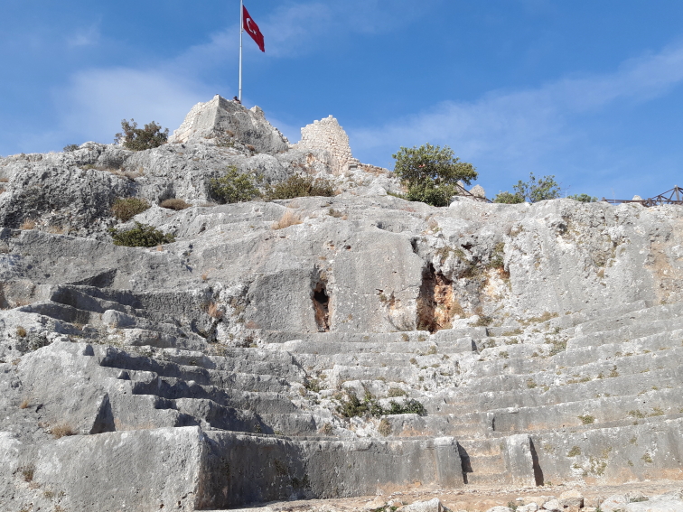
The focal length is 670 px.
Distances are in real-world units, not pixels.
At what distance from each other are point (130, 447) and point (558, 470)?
6.58 metres

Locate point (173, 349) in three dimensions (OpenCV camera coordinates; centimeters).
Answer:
(-296, 165, 1173)

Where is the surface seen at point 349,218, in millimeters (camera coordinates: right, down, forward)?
(218, -1052, 18969)

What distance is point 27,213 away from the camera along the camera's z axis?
19.6m

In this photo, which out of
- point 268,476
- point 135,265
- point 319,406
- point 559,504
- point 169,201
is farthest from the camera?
point 169,201

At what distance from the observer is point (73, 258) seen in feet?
51.3

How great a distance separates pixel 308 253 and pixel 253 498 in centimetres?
881

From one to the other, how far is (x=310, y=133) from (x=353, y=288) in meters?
24.6

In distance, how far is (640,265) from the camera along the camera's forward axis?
48.9 ft

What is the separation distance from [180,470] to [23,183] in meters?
15.1

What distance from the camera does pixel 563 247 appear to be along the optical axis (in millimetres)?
16046

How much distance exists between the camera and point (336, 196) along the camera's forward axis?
2423 cm

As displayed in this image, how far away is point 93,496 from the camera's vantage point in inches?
316

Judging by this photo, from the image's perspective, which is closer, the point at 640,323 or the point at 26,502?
the point at 26,502

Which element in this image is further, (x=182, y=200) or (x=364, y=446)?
(x=182, y=200)

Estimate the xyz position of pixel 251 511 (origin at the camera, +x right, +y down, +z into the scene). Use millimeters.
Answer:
(-1038, 2953, 7716)

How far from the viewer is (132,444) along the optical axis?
8243mm

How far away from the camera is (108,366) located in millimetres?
10053

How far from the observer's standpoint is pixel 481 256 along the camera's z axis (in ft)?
56.6

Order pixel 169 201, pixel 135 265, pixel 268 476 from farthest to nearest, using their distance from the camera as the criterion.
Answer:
1. pixel 169 201
2. pixel 135 265
3. pixel 268 476

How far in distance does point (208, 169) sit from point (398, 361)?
15008mm

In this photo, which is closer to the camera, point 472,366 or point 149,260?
point 472,366

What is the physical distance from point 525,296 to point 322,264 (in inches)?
199
